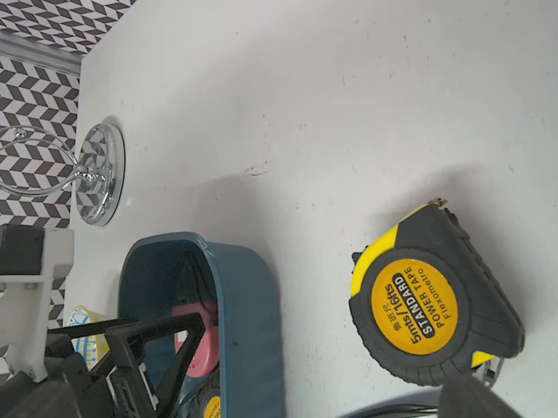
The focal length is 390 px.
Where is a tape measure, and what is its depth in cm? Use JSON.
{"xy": [433, 315], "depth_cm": 17.8}
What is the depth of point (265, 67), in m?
0.33
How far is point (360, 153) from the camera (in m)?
0.25
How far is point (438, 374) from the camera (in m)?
0.17
